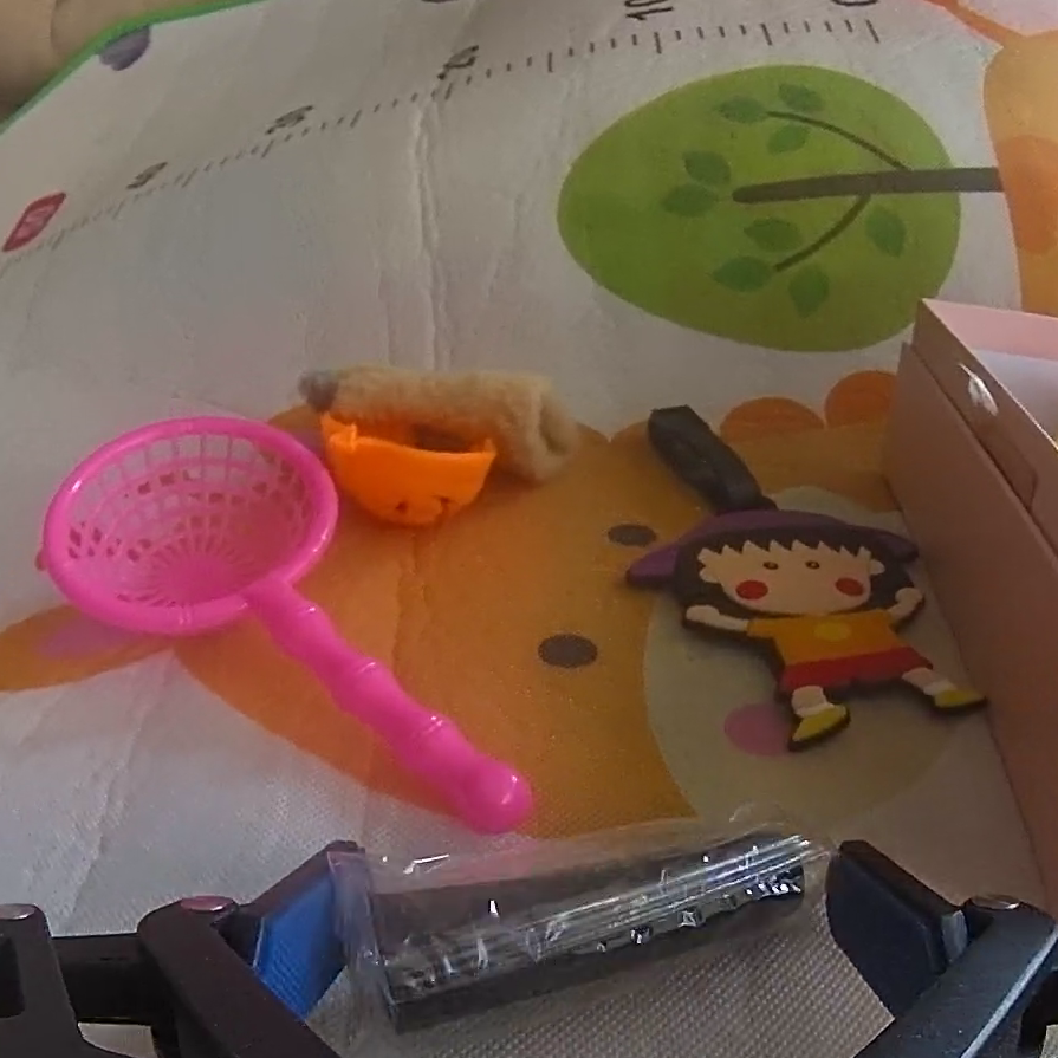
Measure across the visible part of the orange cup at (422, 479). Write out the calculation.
True size ≈ 4.7 cm
Edges: (327, 464), (482, 489)
Size in pixels = √((482 − 327)² + (489 − 464)²) = 157 px
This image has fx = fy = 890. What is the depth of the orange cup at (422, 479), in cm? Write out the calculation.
Depth = focal length × true size / size in pixels = 890 × 4.7 / 157 = 26.6 cm
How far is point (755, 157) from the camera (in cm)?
32.2
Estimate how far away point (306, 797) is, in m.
0.18
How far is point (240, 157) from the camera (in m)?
0.39
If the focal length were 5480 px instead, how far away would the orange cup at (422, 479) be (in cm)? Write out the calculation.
Depth = focal length × true size / size in pixels = 5480 × 4.7 / 157 = 164.1 cm
